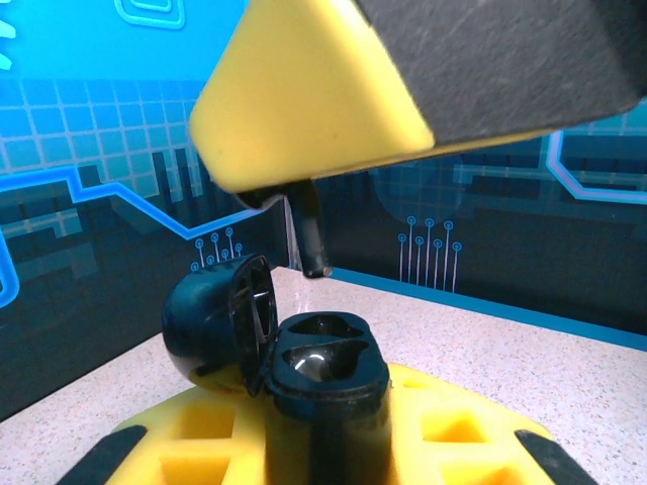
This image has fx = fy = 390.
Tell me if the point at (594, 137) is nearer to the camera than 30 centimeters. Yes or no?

No

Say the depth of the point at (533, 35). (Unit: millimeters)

52

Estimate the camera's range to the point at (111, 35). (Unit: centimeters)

54.0

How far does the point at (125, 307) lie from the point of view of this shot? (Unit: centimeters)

61.3

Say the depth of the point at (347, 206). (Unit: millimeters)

850

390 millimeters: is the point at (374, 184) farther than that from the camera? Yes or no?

Yes

